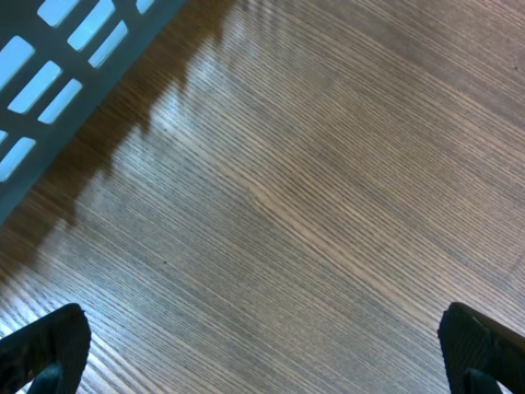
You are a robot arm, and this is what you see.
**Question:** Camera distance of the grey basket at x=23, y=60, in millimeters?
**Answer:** 137

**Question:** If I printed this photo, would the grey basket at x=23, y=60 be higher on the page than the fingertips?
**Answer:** yes

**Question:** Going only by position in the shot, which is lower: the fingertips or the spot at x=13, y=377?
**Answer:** the spot at x=13, y=377

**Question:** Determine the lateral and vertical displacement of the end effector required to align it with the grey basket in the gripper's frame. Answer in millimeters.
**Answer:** left by 95, up by 60

